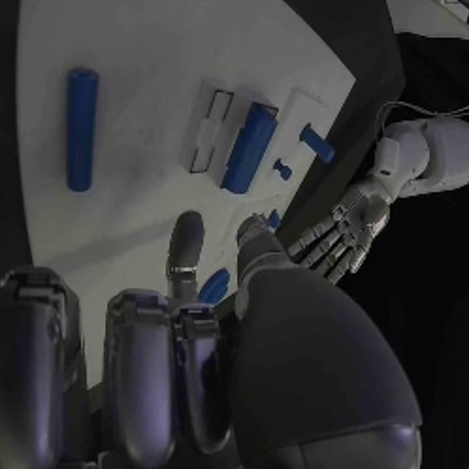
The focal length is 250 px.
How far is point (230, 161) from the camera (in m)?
0.201
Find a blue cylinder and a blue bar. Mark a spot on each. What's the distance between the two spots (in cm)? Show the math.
Blue cylinder: pixel (81, 83), depth ≈ 9.0 cm
Blue bar: pixel (257, 132), depth ≈ 18.3 cm
Gap across the image ≈ 8.9 cm
Depth gap = 18.3 - 9.0 = 9.3 cm
Straight-line distance = sqrt(gap across the image^2 + depth gap^2) = sqrt(8.9^2 + 9.3^2) = 12.9 cm
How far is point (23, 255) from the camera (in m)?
0.132
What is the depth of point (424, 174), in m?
0.363
